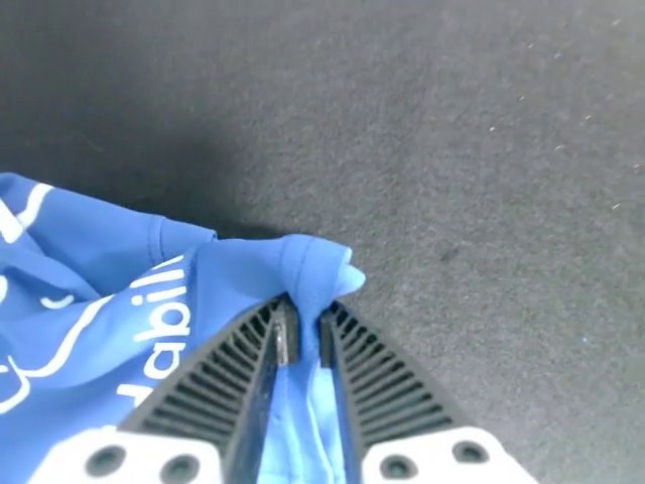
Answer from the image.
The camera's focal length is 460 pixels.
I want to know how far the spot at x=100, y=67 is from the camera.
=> 19.2 centimetres
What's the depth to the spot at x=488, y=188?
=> 21.0 centimetres
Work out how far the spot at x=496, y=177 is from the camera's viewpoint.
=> 21.0 centimetres
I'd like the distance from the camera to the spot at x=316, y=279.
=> 13.1 centimetres
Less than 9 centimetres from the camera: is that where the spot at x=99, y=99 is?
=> No
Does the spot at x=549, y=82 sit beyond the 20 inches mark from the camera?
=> No
